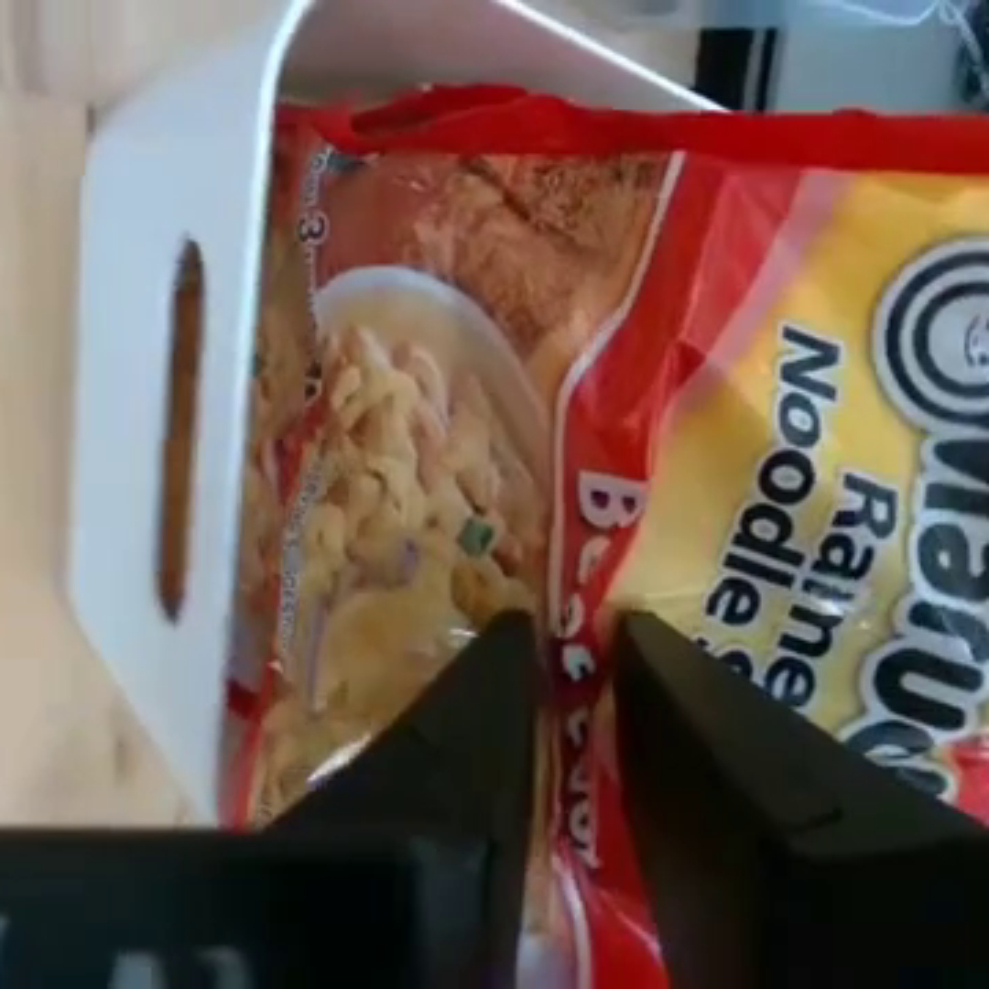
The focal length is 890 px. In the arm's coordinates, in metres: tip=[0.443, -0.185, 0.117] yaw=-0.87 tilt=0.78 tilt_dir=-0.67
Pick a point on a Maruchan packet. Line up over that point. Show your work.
Maruchan packet: at (704, 471)
Where the gripper would land: (152, 494)
Error right in the picture ≈ 0.007 m
Error up in the picture ≈ 0.023 m
Picture right, in the arm's axes = (cos(yaw), sin(yaw)) = (cos(-0.87), sin(-0.87)) = (0.645, -0.764)
Picture up, in the arm's axes = (-sin(yaw), cos(yaw)) = (0.764, 0.645)
Move = error right × picture right + error up × picture up = 0.007 × (0.645, -0.764) + 0.023 × (0.764, 0.645) = (0.022, 0.009) m
Target = tip + move = (0.443, -0.185) + (0.022, 0.009) = (0.465, -0.176) m
Distance to move = √(0.022² + 0.009²) = 0.024 m
Already lined up (within 0.02 m)? 0.024 ≥ 0.02, so no
